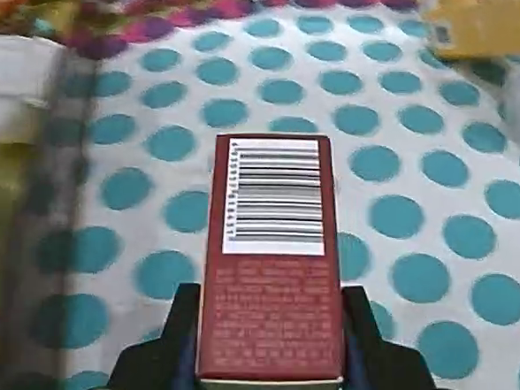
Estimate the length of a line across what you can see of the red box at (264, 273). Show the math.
Actual size: about 2.8 cm
Edges: (205, 273), (338, 273)
Size in the image = 338 - 205 = 133 px
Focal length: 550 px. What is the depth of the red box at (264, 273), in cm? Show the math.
Distance from the camera = focal length * actual size / size in the image = 550 * 2.8 / 133 = 11.6 cm
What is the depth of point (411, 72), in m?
0.31
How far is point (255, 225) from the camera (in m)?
0.12
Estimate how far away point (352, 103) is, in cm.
28.8
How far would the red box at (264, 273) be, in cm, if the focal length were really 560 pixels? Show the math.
Distance from the camera = focal length * actual size / size in the image = 560 * 2.8 / 133 = 11.8 cm
